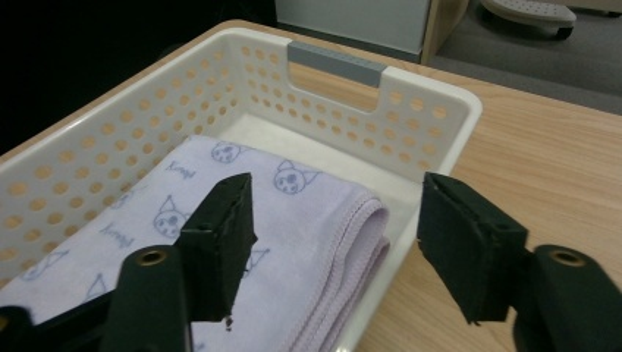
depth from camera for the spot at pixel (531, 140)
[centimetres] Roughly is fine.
26 centimetres

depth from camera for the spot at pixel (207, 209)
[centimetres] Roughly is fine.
8 centimetres

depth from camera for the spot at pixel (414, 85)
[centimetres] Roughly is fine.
19 centimetres

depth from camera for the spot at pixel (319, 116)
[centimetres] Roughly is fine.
26 centimetres

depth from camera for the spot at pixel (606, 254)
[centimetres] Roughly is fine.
20 centimetres

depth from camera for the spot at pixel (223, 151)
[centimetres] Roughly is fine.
22 centimetres

